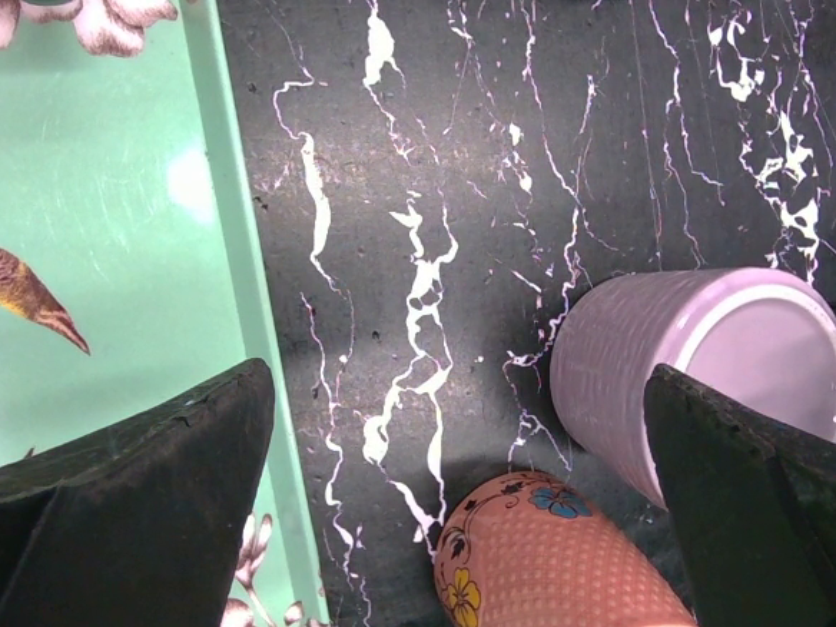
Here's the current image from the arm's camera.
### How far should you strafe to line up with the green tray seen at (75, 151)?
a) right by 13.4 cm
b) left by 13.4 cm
b)

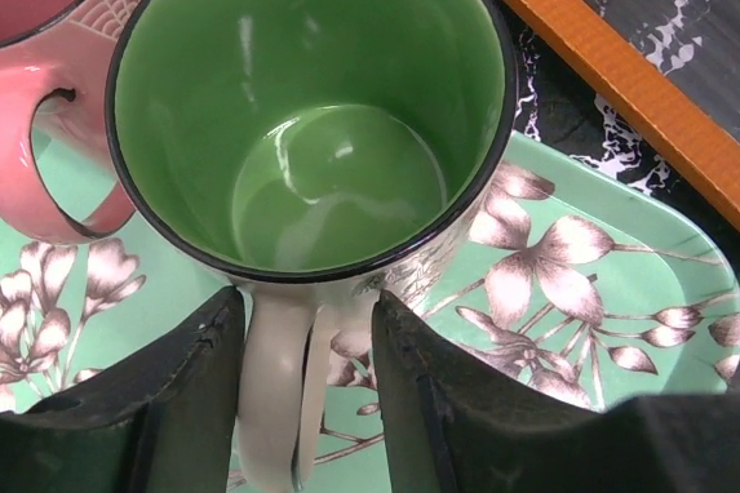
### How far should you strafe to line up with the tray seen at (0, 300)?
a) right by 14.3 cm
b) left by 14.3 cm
b)

